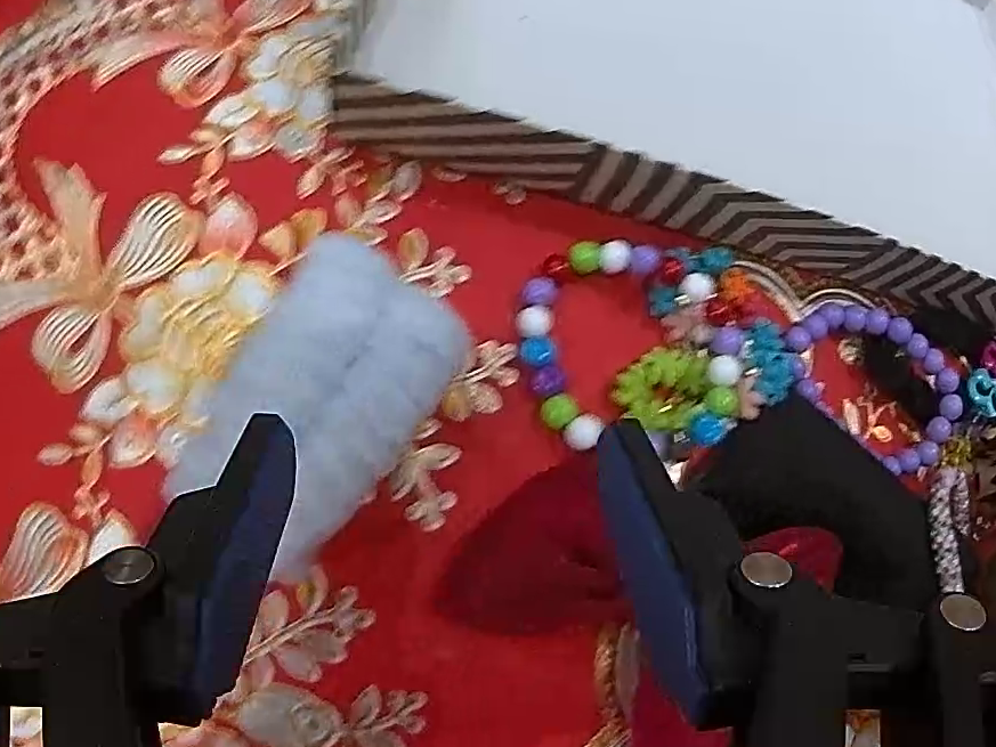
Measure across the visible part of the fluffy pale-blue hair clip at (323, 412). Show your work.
True span ≈ 4.7 cm
Opposite edges: (237, 350), (395, 464)
Span in the image = sqrt((395 - 237)^2 + (464 - 350)^2) = 195 px
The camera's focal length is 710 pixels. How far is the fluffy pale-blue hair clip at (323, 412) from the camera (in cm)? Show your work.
Depth = focal length * true span / span in the image = 710 * 4.7 / 195 = 17.1 cm
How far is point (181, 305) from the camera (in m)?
0.201
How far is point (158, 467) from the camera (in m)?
0.183
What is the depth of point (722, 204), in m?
0.199
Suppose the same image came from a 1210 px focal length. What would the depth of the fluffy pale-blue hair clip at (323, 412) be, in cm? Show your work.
Depth = focal length * true span / span in the image = 1210 * 4.7 / 195 = 29.2 cm
